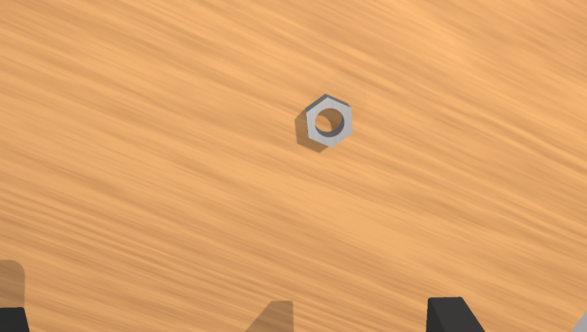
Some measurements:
What is the depth value of point (226, 165)?
Answer: Approximately 181 millimetres.
Please verify whether the lens is less than 80 millimetres from the nut near (336, 133).
Answer: Nope.
Distance of point (363, 313) from the lens?
Answer: Approximately 203 millimetres.
the depth at point (172, 28)?
Answer: Approximately 165 millimetres.
